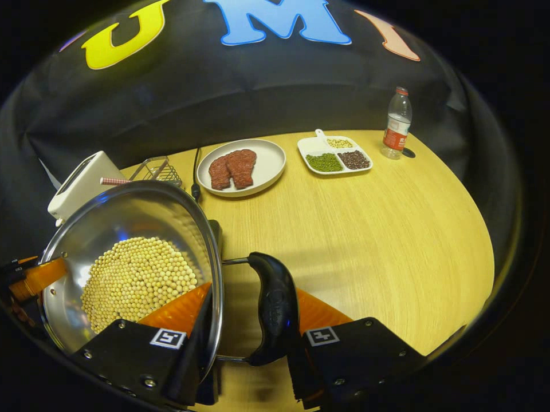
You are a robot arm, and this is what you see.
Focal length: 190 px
**Question:** Is it the case that the spot at (342, 210) is closer to the camera than the pot at (132, 269)? Write 1 for yes and 0 for no.
**Answer:** 0

**Question:** i need the depth for the spot at (364, 277)
Answer in cm. Roughly is fine.
**Answer:** Roughly 23 cm

**Question:** Determine whether the spot at (183, 175) is positioned farther from the camera than the spot at (137, 315). Write 1 for yes and 0 for no.
**Answer:** 1

**Question:** What depth does the camera see the divided dish at (335, 155) at in cm? Roughly is fine.
**Answer:** Roughly 41 cm

**Question:** Tell me: the spot at (177, 250) or the spot at (192, 127), which is nearer the camera?
**Answer:** The spot at (177, 250)

**Question:** distance camera the spot at (142, 252)
Answer in cm. Roughly is fine.
**Answer:** Roughly 18 cm

**Question:** what's the real distance the spot at (183, 175) to the divided dish at (335, 155)
Answer in cm. Roughly is fine.
**Answer:** Roughly 38 cm

**Question:** Find the distance between the spot at (342, 210) and the pot at (132, 269). Answer in cm. Roughly is fine.
**Answer:** Roughly 34 cm

